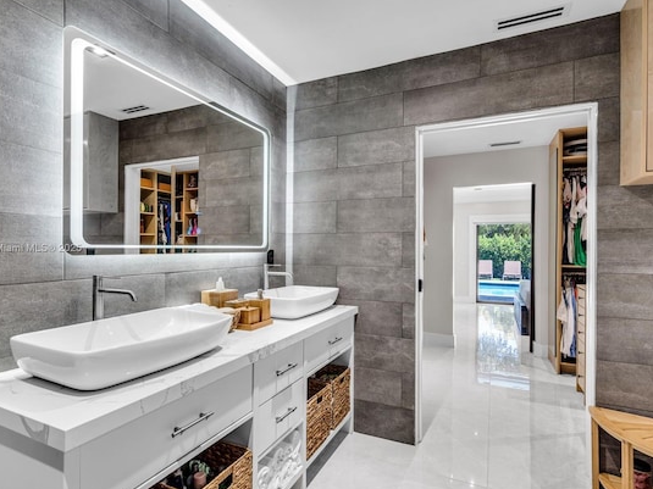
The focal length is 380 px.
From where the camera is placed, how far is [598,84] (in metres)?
2.16

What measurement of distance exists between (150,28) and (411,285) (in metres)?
2.06

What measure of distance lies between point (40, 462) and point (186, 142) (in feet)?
5.02

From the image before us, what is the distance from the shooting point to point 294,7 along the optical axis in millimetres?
2056

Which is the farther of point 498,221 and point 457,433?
point 498,221

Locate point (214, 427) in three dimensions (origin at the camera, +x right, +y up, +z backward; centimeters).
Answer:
(-41, -66, -136)

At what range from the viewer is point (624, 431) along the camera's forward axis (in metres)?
1.88

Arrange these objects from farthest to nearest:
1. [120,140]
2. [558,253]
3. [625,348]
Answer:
[558,253], [625,348], [120,140]

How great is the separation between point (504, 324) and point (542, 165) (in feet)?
9.91

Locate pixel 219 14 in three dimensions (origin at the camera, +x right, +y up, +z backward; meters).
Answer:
(-0.59, 1.26, -2.09)

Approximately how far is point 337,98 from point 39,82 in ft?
6.21

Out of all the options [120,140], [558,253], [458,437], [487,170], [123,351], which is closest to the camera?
[123,351]

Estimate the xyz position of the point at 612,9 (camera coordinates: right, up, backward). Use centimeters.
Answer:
(152, 125, -209)

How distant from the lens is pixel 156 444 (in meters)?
1.12

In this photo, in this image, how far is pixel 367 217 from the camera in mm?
2693

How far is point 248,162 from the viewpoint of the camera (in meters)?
2.50

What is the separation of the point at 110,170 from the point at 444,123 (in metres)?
1.97

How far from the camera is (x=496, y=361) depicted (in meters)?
4.40

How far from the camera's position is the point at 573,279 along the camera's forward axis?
401 cm

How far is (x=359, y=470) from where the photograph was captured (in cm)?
226

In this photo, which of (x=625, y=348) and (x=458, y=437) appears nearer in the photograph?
(x=625, y=348)

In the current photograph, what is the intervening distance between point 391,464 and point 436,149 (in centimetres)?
377

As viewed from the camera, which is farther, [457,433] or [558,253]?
[558,253]
